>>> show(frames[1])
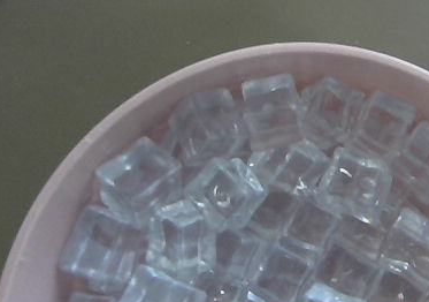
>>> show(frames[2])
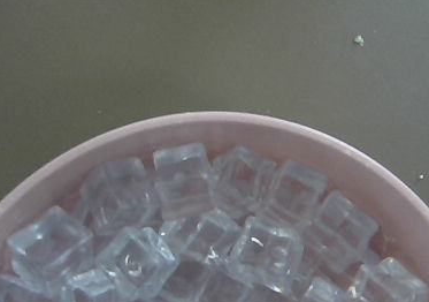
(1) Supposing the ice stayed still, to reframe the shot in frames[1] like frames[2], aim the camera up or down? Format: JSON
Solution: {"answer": "up"}
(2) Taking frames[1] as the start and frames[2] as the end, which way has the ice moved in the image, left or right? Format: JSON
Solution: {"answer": "left"}
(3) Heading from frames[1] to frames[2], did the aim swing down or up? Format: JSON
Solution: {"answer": "up"}
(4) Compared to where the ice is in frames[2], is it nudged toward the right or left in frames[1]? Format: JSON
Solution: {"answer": "right"}
